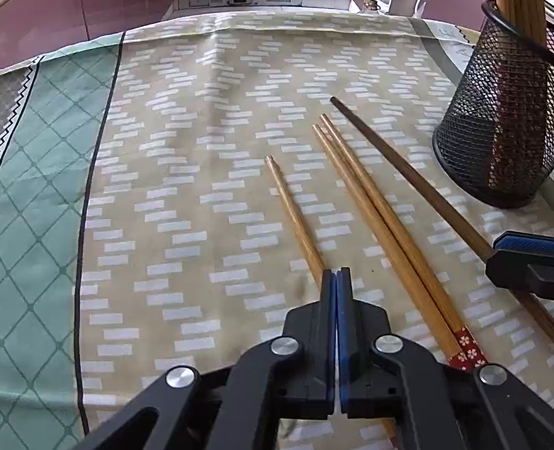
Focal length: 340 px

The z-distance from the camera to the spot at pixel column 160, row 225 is 0.15 m.
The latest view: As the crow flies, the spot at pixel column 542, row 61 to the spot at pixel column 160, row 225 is 0.19 m.
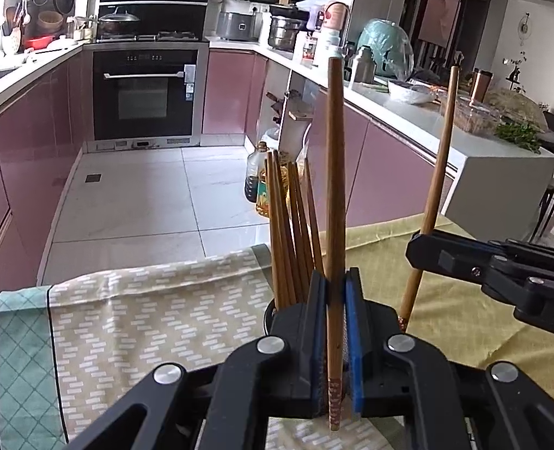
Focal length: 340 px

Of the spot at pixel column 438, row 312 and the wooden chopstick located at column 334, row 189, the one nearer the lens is the wooden chopstick located at column 334, row 189.
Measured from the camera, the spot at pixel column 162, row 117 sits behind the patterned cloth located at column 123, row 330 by 1.92 m.
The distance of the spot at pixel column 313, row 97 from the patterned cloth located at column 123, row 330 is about 1.45 m.
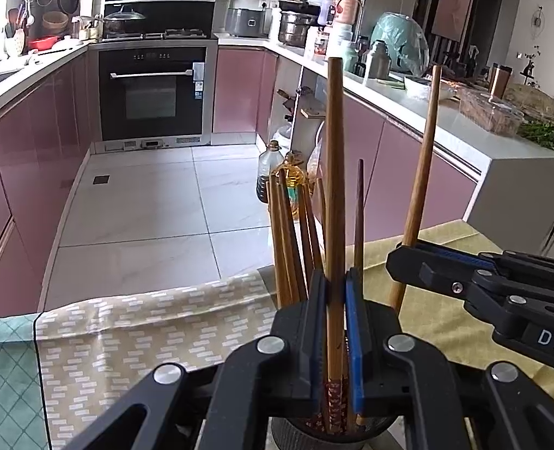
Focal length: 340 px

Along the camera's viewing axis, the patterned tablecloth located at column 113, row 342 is 0.29 m out.
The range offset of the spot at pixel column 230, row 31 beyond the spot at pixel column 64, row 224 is 0.64 m.
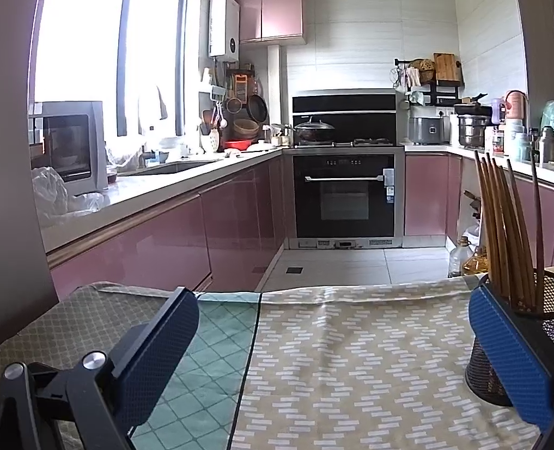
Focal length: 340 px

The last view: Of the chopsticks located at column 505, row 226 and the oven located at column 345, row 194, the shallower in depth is the chopsticks.
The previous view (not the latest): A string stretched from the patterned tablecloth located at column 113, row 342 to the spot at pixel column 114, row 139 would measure 2.24 m.
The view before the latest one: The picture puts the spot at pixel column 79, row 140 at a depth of 1.84 m.
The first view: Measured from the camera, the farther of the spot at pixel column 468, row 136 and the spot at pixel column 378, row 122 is the spot at pixel column 378, row 122.
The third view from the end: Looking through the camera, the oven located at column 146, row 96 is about 2.11 m away.
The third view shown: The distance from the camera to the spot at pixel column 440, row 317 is 0.36 m.
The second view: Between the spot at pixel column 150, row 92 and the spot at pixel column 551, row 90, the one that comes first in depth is the spot at pixel column 150, row 92.
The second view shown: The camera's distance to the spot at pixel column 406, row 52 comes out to 1.51 m.
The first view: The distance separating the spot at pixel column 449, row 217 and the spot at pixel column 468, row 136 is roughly 0.05 m.
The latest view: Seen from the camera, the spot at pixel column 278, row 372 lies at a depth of 0.30 m.
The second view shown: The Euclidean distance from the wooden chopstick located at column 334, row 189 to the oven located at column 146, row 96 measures 2.36 m.
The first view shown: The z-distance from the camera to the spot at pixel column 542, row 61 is 0.10 m.
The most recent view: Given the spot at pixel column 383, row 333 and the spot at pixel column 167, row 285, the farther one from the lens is the spot at pixel column 167, row 285.
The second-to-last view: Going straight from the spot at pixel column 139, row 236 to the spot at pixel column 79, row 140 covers 0.89 m.
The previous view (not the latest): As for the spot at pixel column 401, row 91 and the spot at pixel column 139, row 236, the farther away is the spot at pixel column 139, row 236.
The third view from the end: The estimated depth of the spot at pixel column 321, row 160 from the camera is 1.45 m.
